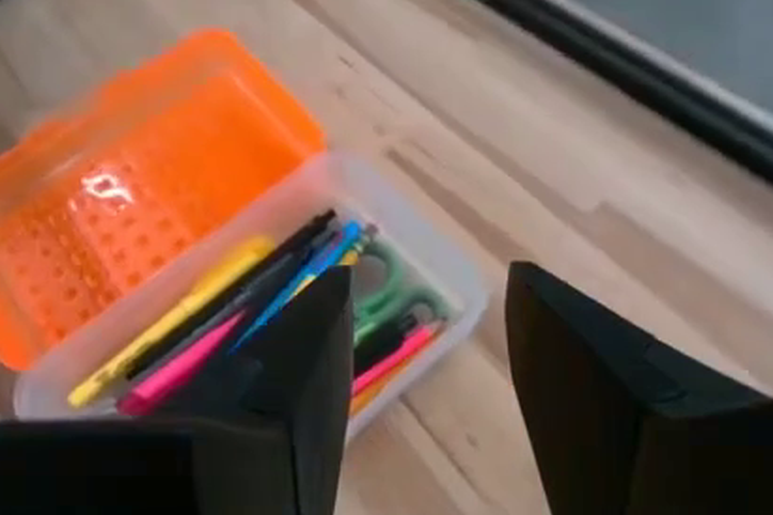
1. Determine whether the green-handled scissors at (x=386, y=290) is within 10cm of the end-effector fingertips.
No.
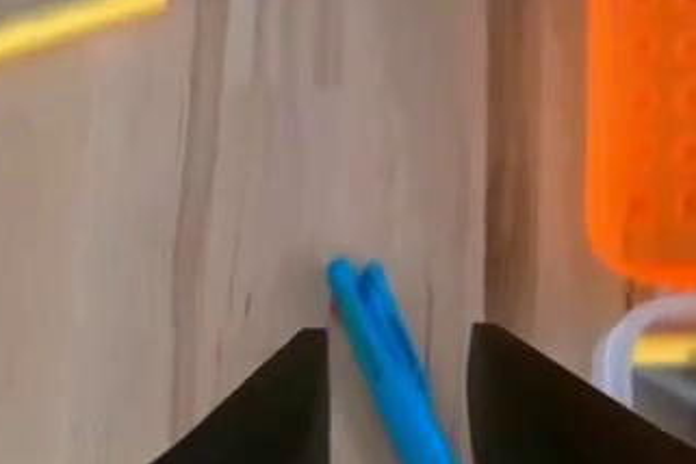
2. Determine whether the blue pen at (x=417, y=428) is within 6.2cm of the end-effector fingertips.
No.
